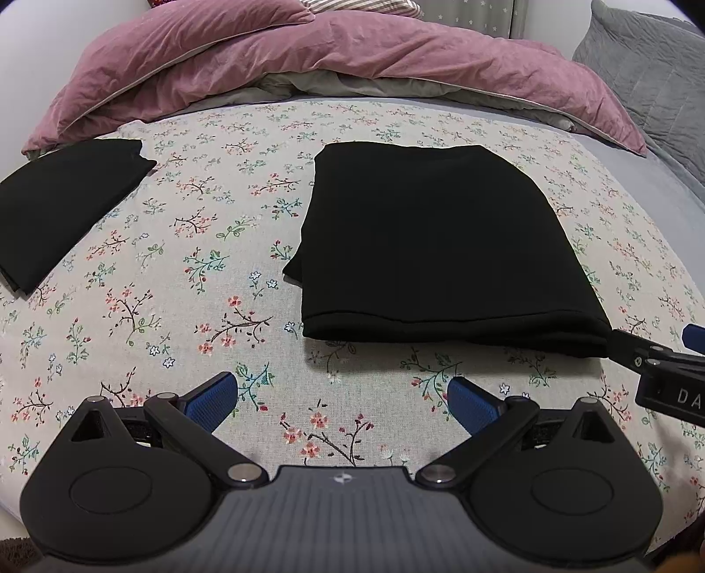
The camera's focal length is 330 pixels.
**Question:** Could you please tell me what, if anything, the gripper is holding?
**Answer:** Nothing; its jaws are open

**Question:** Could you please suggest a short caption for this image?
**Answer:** Folded black cloth on a floral bedspread

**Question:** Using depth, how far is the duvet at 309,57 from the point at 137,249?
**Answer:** 508 mm

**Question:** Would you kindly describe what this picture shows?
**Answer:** A black gripper with blue pads reaches over a bed with a floral cover, where folded black cloth lies in front of rumpled pink and grey bedding.

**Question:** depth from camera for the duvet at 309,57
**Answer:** 511 mm

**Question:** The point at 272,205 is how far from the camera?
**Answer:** 307 mm

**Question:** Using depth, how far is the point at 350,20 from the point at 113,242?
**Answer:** 627 mm

